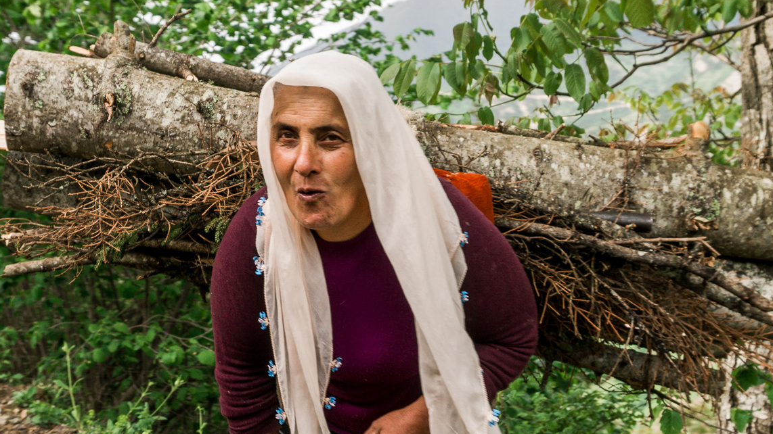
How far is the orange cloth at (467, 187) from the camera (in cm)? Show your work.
Endpoints: (434, 168), (493, 220)
Real span: about 23.6 cm
Apparent span = sqrt((493 - 434)^2 + (220 - 168)^2) = 79 px
Focal length: about 660 px
Distance = focal length * real span / apparent span = 660 * 23.6 / 79 = 197.2 cm
